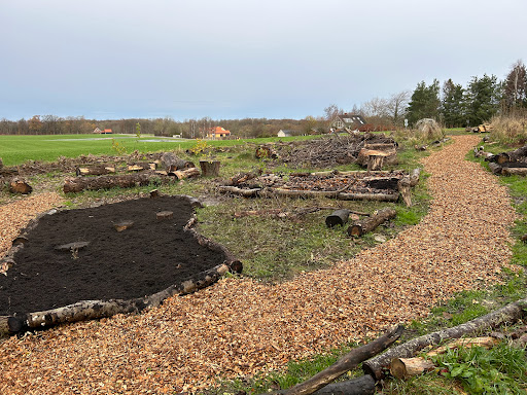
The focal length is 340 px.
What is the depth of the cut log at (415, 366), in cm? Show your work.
Edges: (390, 369), (434, 366)
True size ~ 38.2 cm
Size in the image = sqrt((434 - 390)**2 + (369 - 366)**2) = 44 px
Depth = focal length * true size / size in the image = 340 * 38.2 / 44 = 295.2 cm
